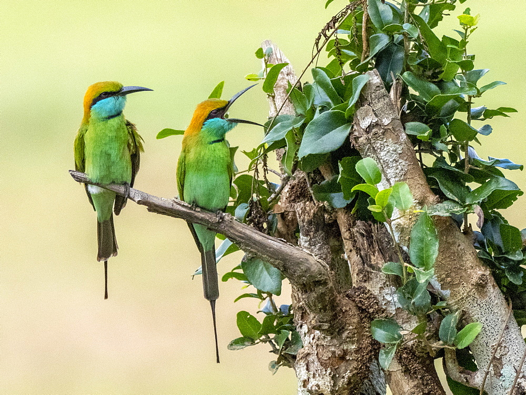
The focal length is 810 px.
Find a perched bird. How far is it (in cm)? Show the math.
Position in the image: (206, 180)
Opposite edges: (209, 100), (217, 361)
Size in the image = sqrt((217 - 209)^2 + (361 - 100)^2) = 261 px
True size: about 22.2 cm
Distance from the camera = focal length * true size / size in the image = 810 * 22.2 / 261 = 68.9 cm
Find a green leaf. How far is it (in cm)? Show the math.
Position in the image: (423, 242)
Opposite edges: (423, 268), (424, 211)
Size in the image = sqrt((424 - 423)^2 + (268 - 211)^2) = 57 px
True size: about 3.9 cm
Distance from the camera = focal length * true size / size in the image = 810 * 3.9 / 57 = 55.4 cm
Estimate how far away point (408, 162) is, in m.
0.588
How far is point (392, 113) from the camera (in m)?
0.591
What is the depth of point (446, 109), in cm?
59.6
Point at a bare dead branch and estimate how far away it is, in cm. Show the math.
Position in the image: (233, 231)
Opposite edges: (71, 170), (326, 275)
Size in the image = sqrt((326 - 71)^2 + (275 - 170)^2) = 276 px
True size: about 19.8 cm
Distance from the camera = focal length * true size / size in the image = 810 * 19.8 / 276 = 58.1 cm
